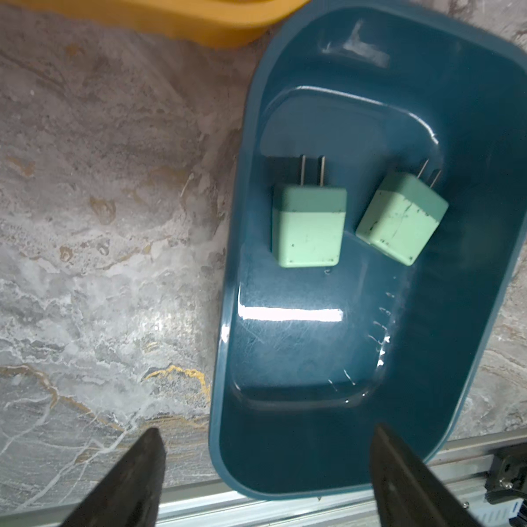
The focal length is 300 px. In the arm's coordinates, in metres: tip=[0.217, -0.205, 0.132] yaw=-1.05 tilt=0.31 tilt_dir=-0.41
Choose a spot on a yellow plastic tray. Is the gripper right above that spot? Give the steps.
Yellow plastic tray: pixel (214, 23)
Where the gripper would land: (226, 297)
Error right in the picture ≈ -0.007 m
Error up in the picture ≈ 0.125 m
Picture right, in the arm's axes = (cos(yaw), sin(yaw)) = (cos(-1.05), sin(-1.05)) = (0.498, -0.867)
Picture up, in the arm's axes = (-sin(yaw), cos(yaw)) = (0.867, 0.498)
Move = error right · picture right + error up · picture up = -0.007 · (0.498, -0.867) + 0.125 · (0.867, 0.498) = (0.105, 0.068) m
Target = tip + move = (0.217, -0.205) + (0.105, 0.068) = (0.322, -0.137) m
Distance to move = √(0.105² + 0.068²) = 0.125 m
Lined up (within 0.02 m)? 0.125 ≥ 0.02, so no
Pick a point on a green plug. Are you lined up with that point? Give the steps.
Green plug: pixel (407, 209)
Where the gripper would land: (226, 297)
Error right in the picture ≈ 0.111 m
Error up in the picture ≈ 0.056 m
Picture right, in the arm's axes = (cos(yaw), sin(yaw)) = (cos(-1.05), sin(-1.05)) = (0.498, -0.867)
Picture up, in the arm's axes = (-sin(yaw), cos(yaw)) = (0.867, 0.498)
Move = error right · picture right + error up · picture up = 0.111 · (0.498, -0.867) + 0.056 · (0.867, 0.498) = (0.104, -0.068) m
Target = tip + move = (0.217, -0.205) + (0.104, -0.068) = (0.321, -0.273) m
Distance to move = √(0.104² + (-0.068)²) = 0.124 m
Lined up (within 0.02 m)? 0.124 ≥ 0.02, so no
